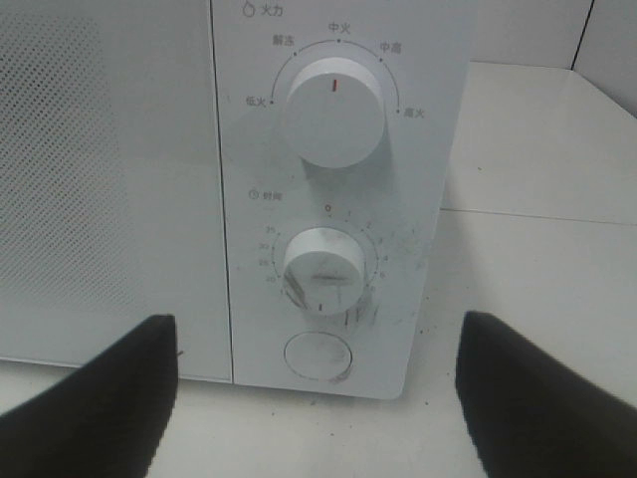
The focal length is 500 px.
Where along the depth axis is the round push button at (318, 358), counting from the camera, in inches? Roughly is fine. That's 10 inches.
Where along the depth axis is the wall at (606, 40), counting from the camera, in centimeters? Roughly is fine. 87 centimeters.
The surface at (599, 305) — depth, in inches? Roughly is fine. About 15 inches.
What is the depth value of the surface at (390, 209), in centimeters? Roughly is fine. 21 centimeters, roughly.
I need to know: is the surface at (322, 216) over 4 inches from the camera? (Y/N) Y
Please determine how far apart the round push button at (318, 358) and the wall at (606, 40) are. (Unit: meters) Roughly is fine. That's roughly 0.87 meters.
